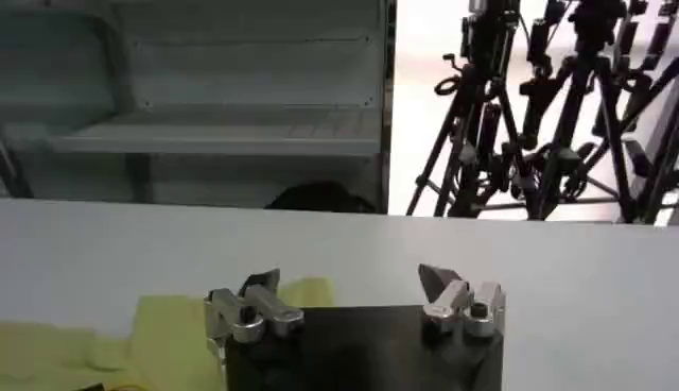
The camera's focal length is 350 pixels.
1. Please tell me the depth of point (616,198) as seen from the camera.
About 44.6 inches
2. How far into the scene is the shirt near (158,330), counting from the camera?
About 9.6 inches
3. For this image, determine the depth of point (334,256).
About 12.6 inches
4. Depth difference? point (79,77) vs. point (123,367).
About 33.7 inches
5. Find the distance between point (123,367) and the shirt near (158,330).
About 1.2 inches
